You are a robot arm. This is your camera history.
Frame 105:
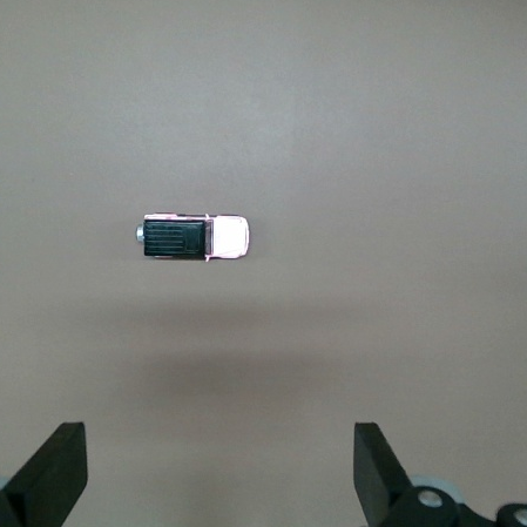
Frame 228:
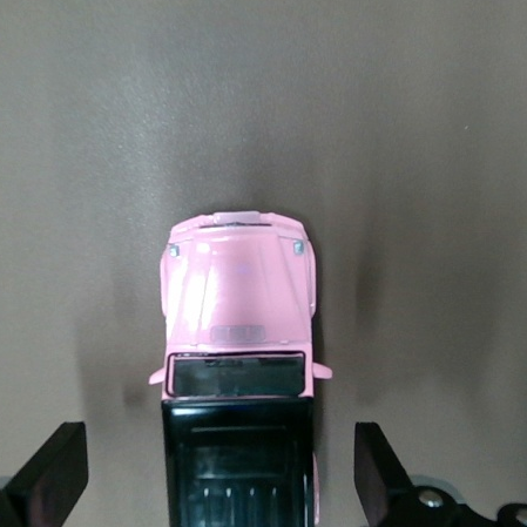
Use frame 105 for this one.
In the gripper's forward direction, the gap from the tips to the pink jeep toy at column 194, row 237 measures 369 mm.
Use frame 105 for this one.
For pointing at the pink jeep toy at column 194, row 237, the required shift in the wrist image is up.
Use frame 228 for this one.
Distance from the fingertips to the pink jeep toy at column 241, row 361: 47 mm.
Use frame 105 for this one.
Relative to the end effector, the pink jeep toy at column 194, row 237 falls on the left.
